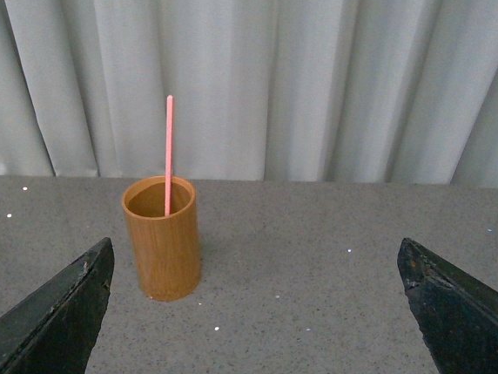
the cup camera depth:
366 mm
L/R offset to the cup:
67 mm to the left
